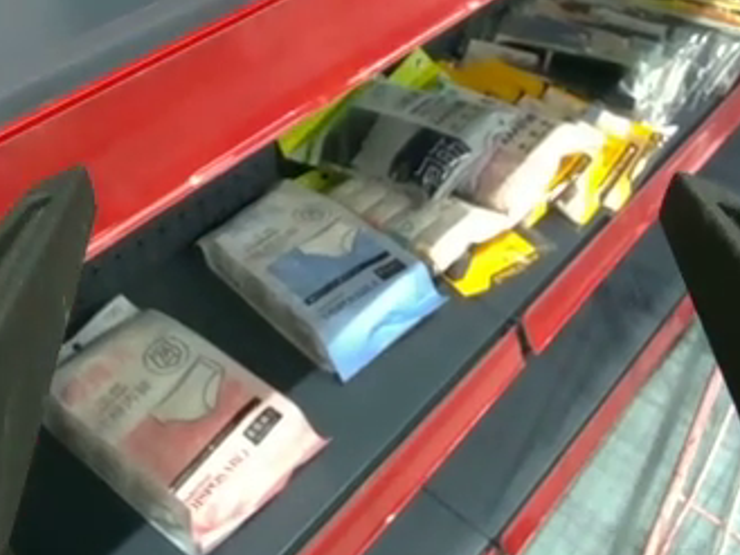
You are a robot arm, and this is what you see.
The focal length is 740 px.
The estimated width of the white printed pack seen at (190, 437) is 5 in.
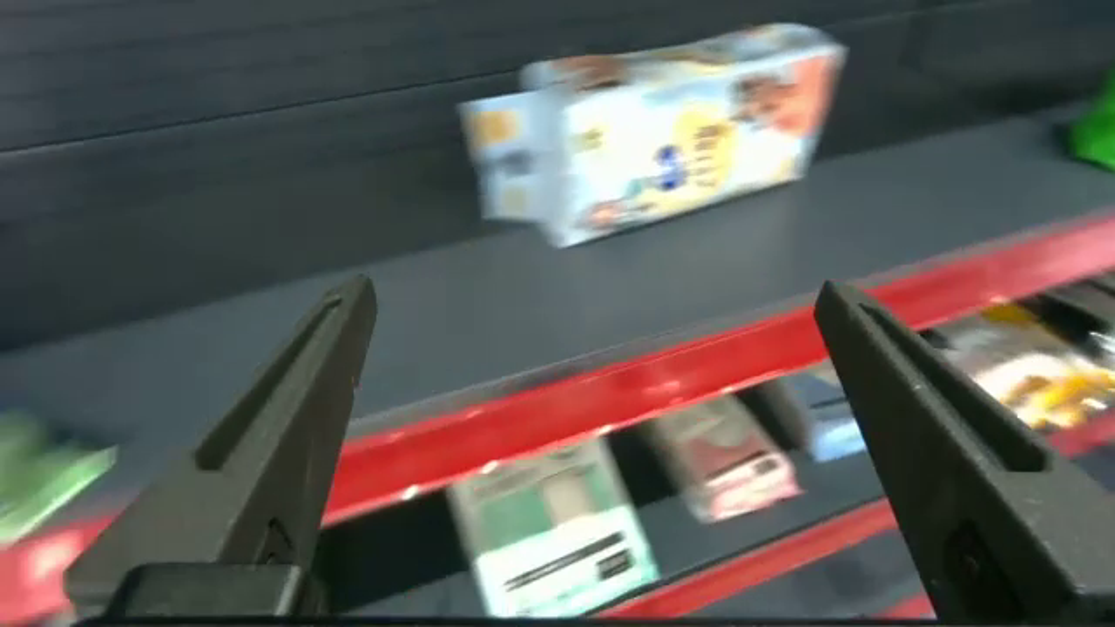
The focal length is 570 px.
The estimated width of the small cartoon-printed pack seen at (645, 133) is 4 in.
